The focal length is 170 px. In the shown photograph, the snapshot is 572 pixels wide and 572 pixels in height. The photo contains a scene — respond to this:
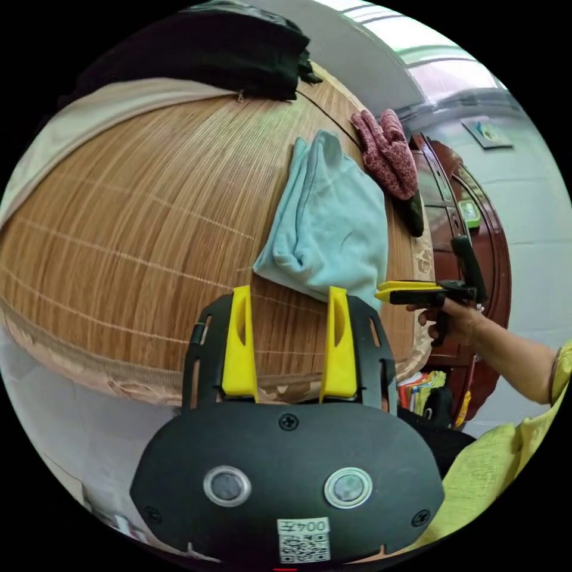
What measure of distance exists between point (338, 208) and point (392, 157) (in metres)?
0.398

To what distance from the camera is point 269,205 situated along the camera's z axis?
22.3 cm

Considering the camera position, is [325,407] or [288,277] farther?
[288,277]

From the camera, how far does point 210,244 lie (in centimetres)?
17.4

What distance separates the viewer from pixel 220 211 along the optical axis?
0.597 feet

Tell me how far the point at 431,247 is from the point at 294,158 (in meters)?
0.943

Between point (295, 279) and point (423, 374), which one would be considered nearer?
point (295, 279)

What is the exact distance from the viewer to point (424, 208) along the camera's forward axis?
787mm

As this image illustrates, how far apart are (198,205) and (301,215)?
0.133m

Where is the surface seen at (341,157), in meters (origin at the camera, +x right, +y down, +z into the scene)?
(0.107, -0.266, 0.262)

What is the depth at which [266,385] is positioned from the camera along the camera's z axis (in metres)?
0.203

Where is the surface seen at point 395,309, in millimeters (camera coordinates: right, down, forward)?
(355, 60, 486)

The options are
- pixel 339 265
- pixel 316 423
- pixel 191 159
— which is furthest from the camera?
pixel 339 265

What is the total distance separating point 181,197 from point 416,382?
38.46 inches

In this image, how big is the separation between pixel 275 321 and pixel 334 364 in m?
0.152

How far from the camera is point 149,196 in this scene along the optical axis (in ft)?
0.429

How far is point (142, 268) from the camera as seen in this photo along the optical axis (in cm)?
12.9

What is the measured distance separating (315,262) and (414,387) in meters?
0.728

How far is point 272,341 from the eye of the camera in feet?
0.696

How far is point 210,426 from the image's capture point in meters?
0.042

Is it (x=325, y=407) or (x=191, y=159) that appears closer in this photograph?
(x=325, y=407)

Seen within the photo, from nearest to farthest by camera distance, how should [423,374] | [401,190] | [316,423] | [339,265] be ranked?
[316,423]
[339,265]
[401,190]
[423,374]

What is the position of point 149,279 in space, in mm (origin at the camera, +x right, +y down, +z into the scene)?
(-138, -12, 134)
